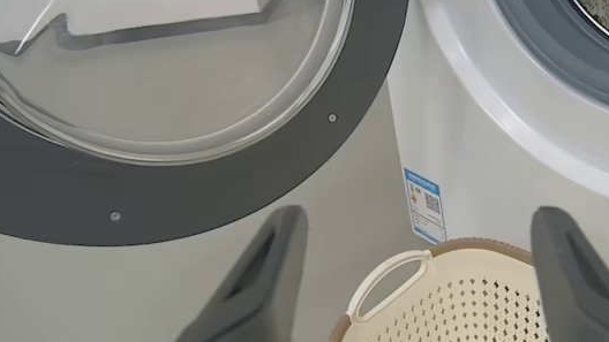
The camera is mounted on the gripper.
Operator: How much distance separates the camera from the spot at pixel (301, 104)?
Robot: It's roughly 502 mm from the lens.
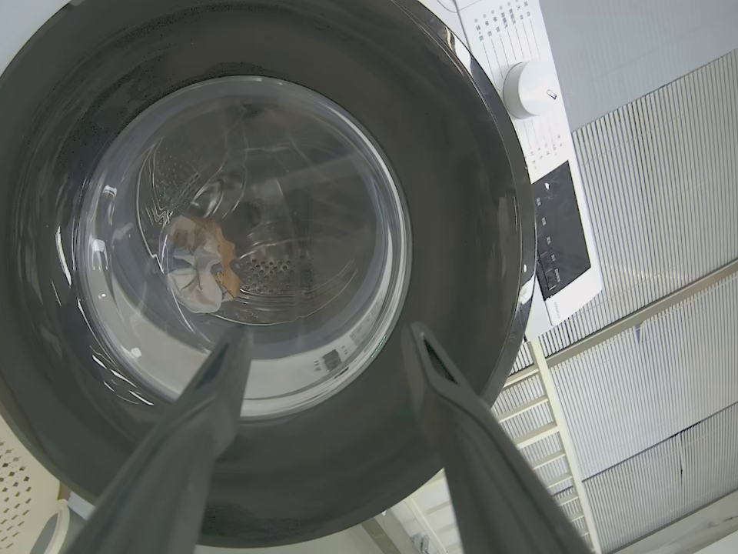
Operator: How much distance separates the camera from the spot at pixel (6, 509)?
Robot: It's roughly 363 mm from the lens.
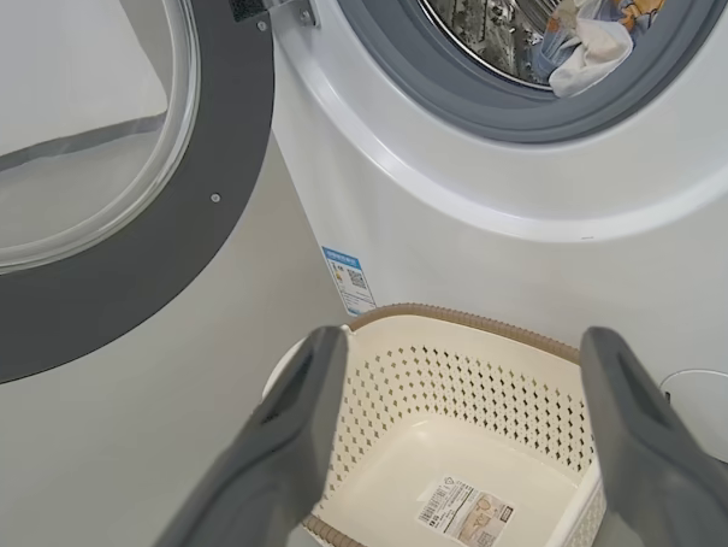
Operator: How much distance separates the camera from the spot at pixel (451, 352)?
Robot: It's roughly 572 mm from the lens.
